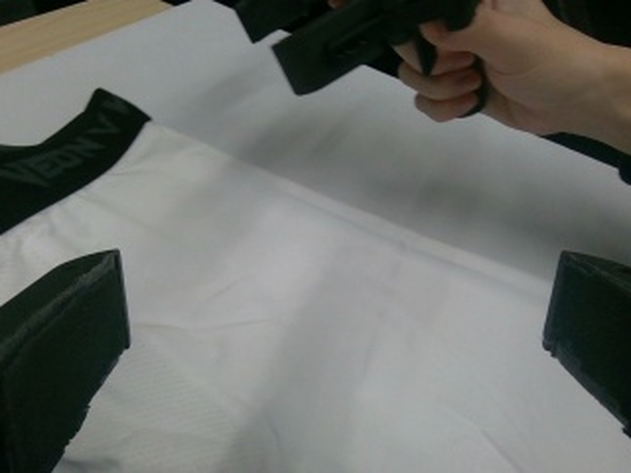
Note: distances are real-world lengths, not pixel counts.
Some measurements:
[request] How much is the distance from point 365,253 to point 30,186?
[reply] 6.9in
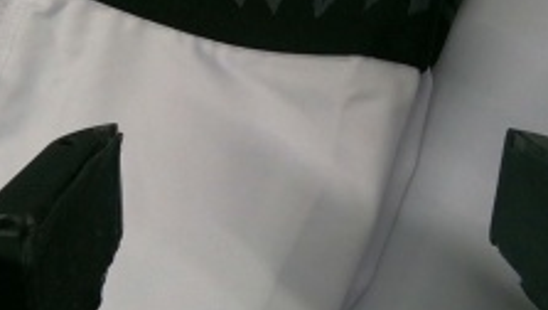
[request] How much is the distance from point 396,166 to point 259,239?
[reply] 1.5in
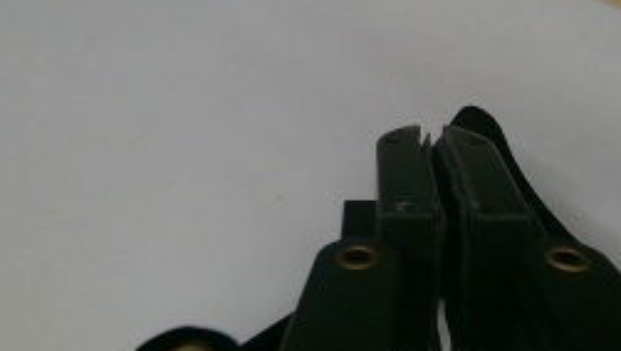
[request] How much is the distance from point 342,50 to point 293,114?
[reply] 1.3in
